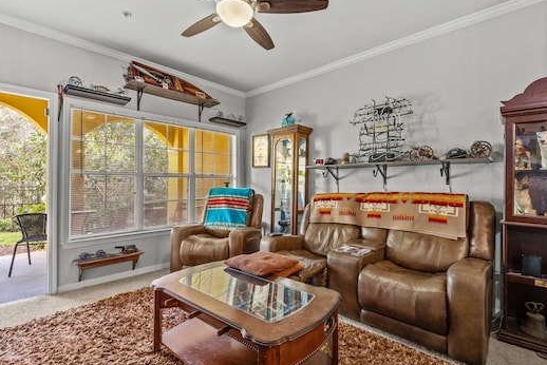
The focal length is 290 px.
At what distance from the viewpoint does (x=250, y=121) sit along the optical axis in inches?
195

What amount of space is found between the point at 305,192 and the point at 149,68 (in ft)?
8.46

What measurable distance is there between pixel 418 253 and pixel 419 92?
5.56ft

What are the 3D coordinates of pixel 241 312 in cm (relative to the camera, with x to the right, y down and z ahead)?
(-16, 68, 147)

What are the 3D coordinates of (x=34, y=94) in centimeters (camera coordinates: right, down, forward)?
(-244, -90, 300)

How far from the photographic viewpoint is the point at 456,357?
1.82 metres

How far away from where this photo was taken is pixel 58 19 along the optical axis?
2.85m

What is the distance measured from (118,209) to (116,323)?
1.66 metres

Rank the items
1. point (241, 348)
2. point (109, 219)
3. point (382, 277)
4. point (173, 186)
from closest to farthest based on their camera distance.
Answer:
point (241, 348)
point (382, 277)
point (109, 219)
point (173, 186)

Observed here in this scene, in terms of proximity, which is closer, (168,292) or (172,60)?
(168,292)

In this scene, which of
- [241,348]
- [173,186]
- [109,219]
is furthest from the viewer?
[173,186]

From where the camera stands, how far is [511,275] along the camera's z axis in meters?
2.09

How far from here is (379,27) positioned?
9.53ft

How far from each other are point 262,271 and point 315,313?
2.15 feet

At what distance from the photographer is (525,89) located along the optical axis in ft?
7.37

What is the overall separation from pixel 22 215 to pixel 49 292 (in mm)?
1489

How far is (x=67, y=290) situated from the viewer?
315 cm

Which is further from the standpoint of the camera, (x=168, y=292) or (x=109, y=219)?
(x=109, y=219)

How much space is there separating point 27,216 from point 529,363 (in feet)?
17.9

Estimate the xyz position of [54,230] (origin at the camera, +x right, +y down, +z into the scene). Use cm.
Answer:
(-232, 51, 309)

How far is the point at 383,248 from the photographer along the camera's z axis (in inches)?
104

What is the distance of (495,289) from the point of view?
250 centimetres
